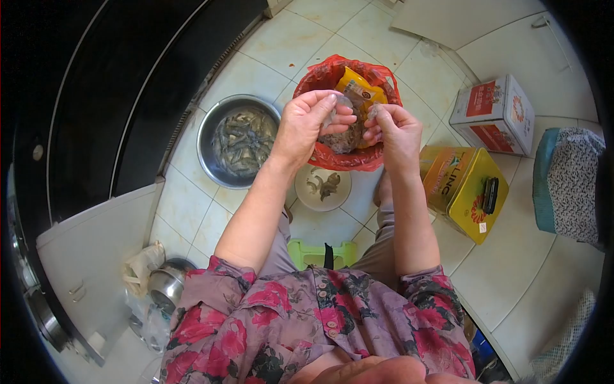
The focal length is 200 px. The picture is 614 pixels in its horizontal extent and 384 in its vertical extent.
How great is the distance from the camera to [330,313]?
252 mm

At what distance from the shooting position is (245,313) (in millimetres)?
218

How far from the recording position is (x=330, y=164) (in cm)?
46.3

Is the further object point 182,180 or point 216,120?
point 182,180

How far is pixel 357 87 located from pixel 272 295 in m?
0.49

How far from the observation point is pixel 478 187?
1.393 feet

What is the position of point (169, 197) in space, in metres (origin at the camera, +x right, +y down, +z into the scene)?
(-0.687, -0.011, 0.790)

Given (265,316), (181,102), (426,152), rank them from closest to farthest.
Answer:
(265,316)
(181,102)
(426,152)

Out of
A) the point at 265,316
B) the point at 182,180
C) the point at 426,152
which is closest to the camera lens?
the point at 265,316

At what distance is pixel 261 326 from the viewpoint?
0.22m

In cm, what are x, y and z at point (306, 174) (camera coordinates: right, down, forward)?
(-1.4, -9.6, 75.0)

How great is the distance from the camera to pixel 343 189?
2.509 feet

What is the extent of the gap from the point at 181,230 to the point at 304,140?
906mm

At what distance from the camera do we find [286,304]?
0.26m

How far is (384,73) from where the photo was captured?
0.47 meters

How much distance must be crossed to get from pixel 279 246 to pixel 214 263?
16.4 cm

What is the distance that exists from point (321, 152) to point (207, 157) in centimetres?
48.4

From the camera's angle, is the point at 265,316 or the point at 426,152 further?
the point at 426,152

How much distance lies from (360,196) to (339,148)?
269mm

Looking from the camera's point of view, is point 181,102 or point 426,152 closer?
point 181,102

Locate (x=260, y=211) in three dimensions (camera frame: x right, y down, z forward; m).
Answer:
(-0.072, 0.017, 0.282)

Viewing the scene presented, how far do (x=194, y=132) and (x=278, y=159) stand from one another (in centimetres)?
69.1

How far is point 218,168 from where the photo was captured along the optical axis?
2.308ft
